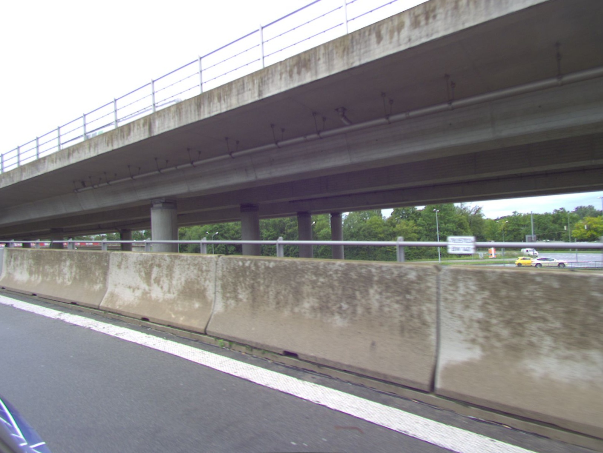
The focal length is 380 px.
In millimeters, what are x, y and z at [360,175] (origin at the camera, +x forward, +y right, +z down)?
(19427, 3044, -2557)

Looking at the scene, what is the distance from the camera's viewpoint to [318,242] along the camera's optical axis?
557cm

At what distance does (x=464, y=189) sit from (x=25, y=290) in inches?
898

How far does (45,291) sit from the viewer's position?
26.8 ft

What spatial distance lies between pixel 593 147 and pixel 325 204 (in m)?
18.6

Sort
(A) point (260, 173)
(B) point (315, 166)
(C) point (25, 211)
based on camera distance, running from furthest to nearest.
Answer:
(C) point (25, 211)
(A) point (260, 173)
(B) point (315, 166)

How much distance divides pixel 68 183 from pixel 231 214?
18.2m

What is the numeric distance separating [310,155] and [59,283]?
7667 millimetres

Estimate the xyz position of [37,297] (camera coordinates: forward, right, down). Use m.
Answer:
(8.34, -5.82, 1.51)

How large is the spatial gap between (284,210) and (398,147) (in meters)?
22.4

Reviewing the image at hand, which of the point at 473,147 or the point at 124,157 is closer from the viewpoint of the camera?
the point at 473,147

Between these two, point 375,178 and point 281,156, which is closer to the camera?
point 281,156

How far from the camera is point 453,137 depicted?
9.68 meters

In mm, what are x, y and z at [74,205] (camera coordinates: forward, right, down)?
(22298, -13366, -1226)

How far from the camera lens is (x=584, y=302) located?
1122 inches

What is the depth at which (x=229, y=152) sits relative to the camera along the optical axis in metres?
13.9

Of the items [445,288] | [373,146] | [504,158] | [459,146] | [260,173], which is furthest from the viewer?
[445,288]

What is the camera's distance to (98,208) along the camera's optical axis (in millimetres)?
20960

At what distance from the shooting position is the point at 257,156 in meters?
13.5

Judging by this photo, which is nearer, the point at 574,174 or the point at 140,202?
the point at 140,202

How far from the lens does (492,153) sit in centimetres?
1566

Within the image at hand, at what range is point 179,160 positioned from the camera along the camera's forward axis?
48.8 ft

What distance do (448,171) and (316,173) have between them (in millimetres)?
7166
